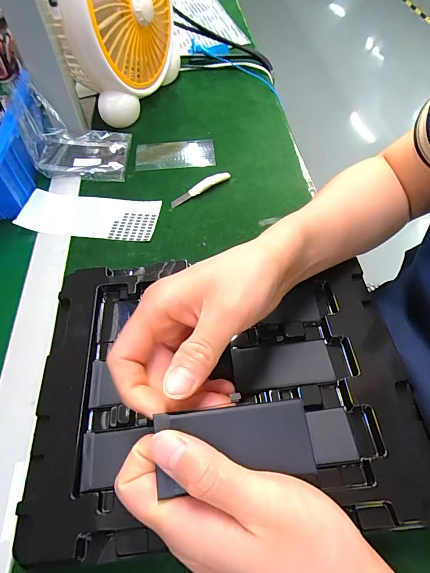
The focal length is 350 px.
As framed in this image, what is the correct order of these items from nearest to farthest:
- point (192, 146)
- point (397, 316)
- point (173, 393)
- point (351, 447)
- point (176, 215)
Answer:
1. point (173, 393)
2. point (351, 447)
3. point (397, 316)
4. point (176, 215)
5. point (192, 146)

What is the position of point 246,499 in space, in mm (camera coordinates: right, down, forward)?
(13, 89, 145)

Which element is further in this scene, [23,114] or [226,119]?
[226,119]

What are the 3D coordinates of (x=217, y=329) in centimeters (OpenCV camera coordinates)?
(0.1, 2.3, 18.8)

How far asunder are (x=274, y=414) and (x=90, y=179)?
0.390m

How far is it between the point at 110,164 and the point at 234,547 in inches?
17.33

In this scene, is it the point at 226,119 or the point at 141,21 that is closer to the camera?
the point at 141,21

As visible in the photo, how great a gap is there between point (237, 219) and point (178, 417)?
0.915 feet

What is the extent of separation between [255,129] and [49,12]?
286mm

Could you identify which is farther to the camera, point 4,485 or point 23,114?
point 23,114

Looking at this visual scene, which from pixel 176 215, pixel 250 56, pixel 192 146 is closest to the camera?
pixel 176 215

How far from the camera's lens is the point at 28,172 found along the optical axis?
425mm

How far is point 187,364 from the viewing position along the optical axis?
18.0cm

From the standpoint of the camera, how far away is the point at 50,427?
25.1cm

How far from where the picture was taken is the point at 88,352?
282mm

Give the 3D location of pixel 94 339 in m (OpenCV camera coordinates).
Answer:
(-0.101, 0.045, 0.292)

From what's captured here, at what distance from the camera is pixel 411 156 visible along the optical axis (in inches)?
12.43

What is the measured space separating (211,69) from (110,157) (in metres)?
0.289

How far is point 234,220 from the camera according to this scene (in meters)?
0.409

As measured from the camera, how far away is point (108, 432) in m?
0.250

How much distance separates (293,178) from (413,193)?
152 millimetres

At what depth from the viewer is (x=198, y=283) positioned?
20.1 centimetres

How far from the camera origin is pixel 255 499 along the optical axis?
0.145 m
